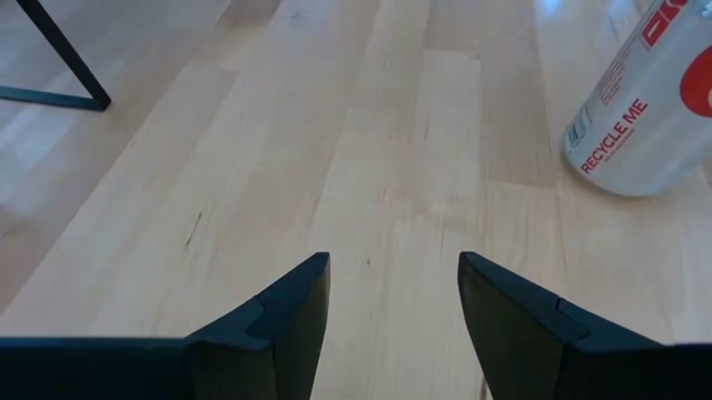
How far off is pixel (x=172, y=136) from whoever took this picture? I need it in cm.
24.4
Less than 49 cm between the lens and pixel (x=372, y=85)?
yes
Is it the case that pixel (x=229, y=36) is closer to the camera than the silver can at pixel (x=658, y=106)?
no
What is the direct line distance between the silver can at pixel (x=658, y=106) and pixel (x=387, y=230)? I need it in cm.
14.1
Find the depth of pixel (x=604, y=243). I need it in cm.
19.9
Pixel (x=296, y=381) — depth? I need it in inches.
2.8
